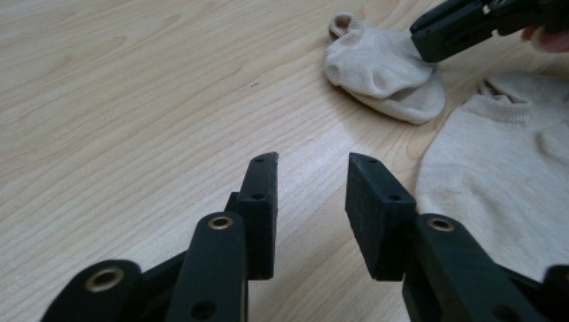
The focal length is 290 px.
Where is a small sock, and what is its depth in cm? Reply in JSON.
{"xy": [383, 66], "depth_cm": 18.2}
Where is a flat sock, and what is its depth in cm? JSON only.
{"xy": [497, 195], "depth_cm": 15.3}
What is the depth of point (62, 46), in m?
0.23
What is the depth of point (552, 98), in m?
0.19
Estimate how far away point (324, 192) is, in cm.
15.7
